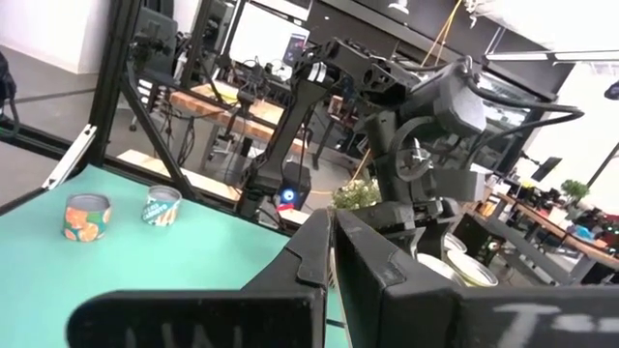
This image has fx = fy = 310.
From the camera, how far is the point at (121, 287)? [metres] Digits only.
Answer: 0.46
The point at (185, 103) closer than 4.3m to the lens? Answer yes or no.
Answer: yes
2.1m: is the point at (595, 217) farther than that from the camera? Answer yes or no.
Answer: yes
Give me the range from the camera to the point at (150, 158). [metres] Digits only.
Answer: 0.85
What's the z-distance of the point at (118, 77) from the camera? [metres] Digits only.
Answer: 0.65
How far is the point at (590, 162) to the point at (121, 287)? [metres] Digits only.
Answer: 4.51
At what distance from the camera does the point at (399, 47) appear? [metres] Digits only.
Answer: 3.96
